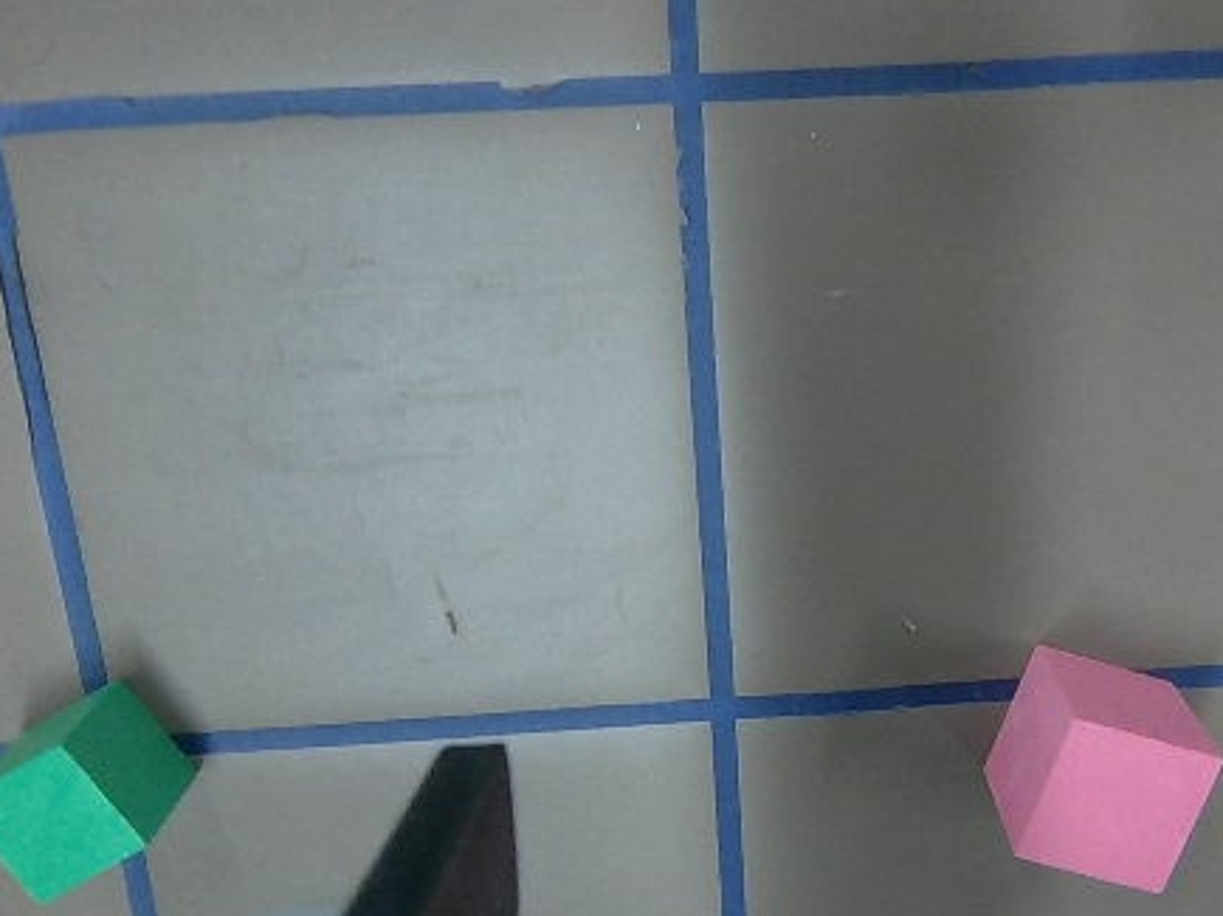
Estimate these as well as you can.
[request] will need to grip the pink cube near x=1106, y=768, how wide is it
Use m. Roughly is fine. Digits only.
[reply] 0.08
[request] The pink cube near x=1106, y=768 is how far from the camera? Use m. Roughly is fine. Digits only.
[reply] 0.47
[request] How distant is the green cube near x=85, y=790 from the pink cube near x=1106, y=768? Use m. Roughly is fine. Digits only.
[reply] 0.36
